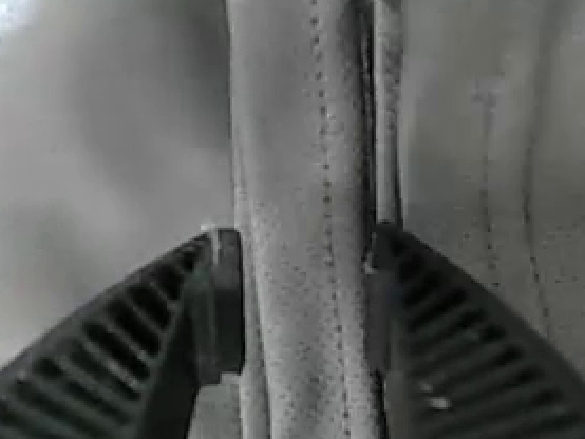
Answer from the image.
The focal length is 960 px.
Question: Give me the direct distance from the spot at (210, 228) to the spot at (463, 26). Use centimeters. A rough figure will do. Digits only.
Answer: 5

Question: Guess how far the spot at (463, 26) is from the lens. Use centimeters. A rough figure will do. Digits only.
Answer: 13

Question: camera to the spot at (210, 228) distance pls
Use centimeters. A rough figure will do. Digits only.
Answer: 15

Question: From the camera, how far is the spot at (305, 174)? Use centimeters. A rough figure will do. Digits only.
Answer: 14

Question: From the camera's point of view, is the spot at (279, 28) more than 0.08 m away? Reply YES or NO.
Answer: YES

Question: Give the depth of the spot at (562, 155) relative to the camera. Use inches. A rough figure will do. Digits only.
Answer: 6

